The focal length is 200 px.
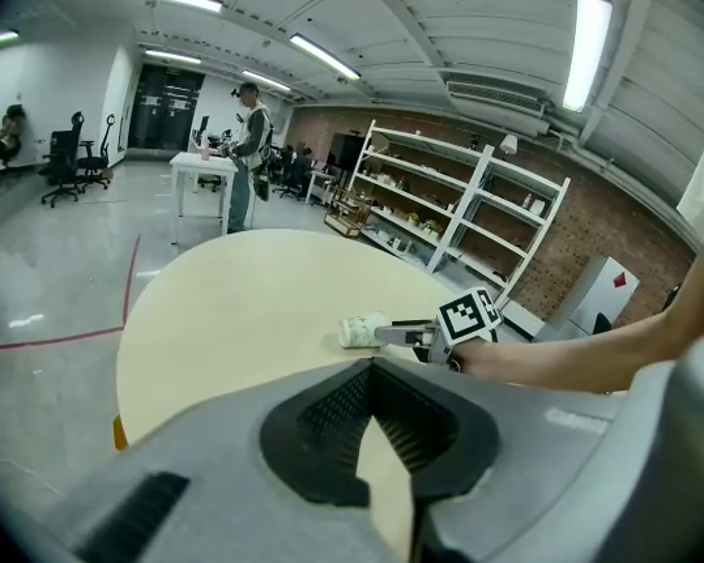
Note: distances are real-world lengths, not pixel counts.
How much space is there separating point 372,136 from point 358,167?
1.009 m

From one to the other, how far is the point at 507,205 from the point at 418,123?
7.554 ft

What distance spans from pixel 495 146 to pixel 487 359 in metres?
3.309

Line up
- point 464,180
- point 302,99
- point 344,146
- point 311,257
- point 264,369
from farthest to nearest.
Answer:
1. point 302,99
2. point 344,146
3. point 464,180
4. point 311,257
5. point 264,369

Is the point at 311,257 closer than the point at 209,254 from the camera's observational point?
No

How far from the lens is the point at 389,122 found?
3.102 metres

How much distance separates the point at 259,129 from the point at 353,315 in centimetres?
198.0

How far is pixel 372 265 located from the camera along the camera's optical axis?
0.788 metres

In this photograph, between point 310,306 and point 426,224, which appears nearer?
point 310,306

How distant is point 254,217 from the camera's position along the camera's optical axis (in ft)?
8.638

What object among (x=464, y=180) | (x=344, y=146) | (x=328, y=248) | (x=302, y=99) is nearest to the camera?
(x=328, y=248)

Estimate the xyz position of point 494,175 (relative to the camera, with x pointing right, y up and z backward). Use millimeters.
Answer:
(1984, 1458, -2114)

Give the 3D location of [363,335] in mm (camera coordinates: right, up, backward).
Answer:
(23, -107, -387)

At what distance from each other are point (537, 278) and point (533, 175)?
1.393 m

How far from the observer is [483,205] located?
7.609 ft

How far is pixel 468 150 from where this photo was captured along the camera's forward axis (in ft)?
6.140

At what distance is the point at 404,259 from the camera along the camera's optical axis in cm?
279.4

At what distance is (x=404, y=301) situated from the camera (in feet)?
2.103

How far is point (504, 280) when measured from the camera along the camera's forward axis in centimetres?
201.4

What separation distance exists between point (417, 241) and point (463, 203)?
1090mm

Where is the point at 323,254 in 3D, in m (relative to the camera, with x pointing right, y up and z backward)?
(-0.108, 0.102, -0.729)

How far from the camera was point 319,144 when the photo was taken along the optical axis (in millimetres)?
4500

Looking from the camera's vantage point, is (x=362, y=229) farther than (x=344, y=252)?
Yes
